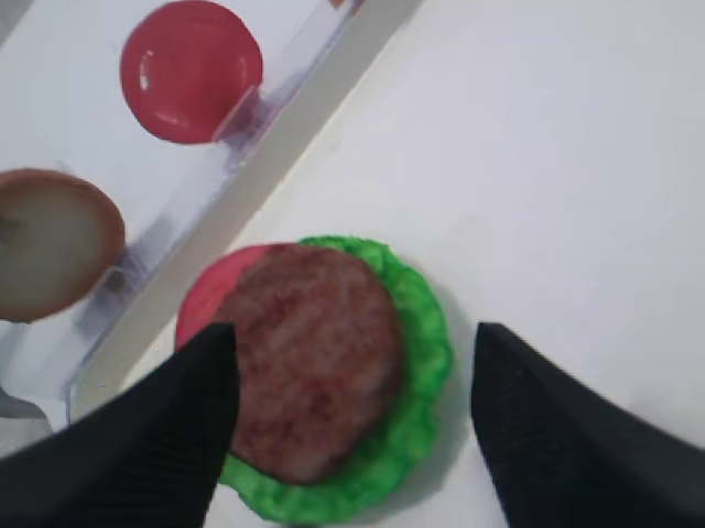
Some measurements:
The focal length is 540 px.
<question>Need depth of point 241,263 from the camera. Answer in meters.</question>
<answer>0.247 m</answer>
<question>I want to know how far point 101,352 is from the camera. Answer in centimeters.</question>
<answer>29.6 cm</answer>
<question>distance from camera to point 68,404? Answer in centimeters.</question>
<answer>29.4 cm</answer>
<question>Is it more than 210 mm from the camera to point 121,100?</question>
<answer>Yes</answer>
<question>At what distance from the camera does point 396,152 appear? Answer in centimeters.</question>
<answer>26.6 cm</answer>
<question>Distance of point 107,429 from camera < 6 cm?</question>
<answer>No</answer>
